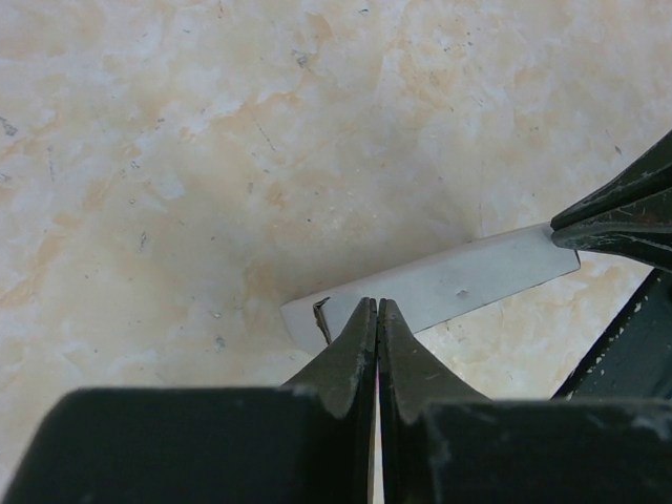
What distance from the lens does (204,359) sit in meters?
0.24

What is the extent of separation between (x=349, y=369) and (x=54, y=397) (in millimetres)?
191

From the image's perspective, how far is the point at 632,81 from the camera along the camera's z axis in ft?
1.13

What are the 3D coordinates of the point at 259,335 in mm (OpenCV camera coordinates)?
(-40, 44, 245)

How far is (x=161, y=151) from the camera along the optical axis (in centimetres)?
24.8

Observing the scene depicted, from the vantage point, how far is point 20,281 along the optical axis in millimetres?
224

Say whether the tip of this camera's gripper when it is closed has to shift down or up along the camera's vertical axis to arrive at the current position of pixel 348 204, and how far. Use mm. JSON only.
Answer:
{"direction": "up", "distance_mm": 48}

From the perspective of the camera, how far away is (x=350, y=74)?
0.28m

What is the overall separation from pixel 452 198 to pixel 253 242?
0.13 m

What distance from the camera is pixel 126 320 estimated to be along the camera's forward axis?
231 mm

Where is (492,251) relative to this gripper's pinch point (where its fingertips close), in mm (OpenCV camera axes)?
(55, -20, 44)

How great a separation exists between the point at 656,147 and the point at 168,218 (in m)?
0.22

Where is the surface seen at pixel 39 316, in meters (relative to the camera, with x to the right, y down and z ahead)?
(-0.138, 0.030, 0.223)

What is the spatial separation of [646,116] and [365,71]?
0.24 meters

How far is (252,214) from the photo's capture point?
254 millimetres

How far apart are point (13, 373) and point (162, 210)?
0.322 ft

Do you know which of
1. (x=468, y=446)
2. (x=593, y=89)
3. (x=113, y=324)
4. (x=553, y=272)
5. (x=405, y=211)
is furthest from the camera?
(x=593, y=89)

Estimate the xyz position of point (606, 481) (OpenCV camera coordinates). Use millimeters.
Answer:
(18, 15, 28)

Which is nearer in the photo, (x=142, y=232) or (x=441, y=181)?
(x=142, y=232)

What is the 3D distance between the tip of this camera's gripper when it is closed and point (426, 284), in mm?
43

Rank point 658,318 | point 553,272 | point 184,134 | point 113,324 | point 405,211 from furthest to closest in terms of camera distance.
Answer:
point 658,318
point 405,211
point 184,134
point 113,324
point 553,272

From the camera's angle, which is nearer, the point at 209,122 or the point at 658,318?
the point at 209,122

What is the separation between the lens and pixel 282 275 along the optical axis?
0.830ft

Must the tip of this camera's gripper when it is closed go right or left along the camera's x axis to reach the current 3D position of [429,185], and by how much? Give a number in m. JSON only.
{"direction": "right", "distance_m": 0.046}

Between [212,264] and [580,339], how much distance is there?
0.793 feet

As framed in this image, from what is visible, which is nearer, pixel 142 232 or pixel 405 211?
pixel 142 232

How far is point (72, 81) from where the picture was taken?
24.3 centimetres
